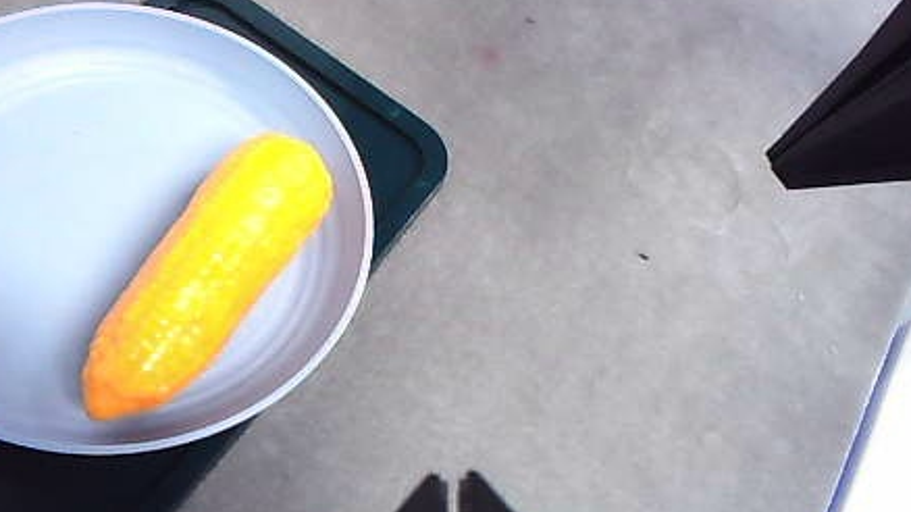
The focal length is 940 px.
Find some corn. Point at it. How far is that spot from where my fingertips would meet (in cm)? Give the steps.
Where the fingertips would meet: at (462, 499), depth ≈ 12.3 cm
Corn: at (256, 209), depth ≈ 37.7 cm
Ahead = object depth − fingertip depth = 37.7 − 12.3 = 25.4 cm
Right of the fingertips ≈ -8.0 cm
Down from the fingertips ≈ -5.5 cm
Straight-line distance = √(ahead² + right² + down²) = √(25.4² + (-8.0)² + (-5.5)²) = 27.2 cm
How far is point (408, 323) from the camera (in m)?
0.421
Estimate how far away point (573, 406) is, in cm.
42.3
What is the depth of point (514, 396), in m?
0.418
